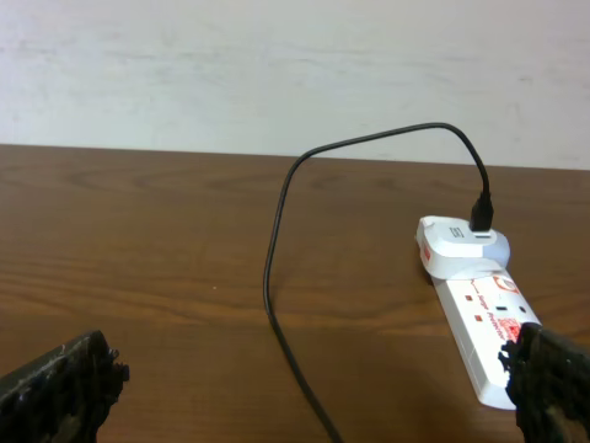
Question: Determine how far the end effector tips are from the white adapter @ (464,256). Measure in metres.
Answer: Distance is 0.266 m.

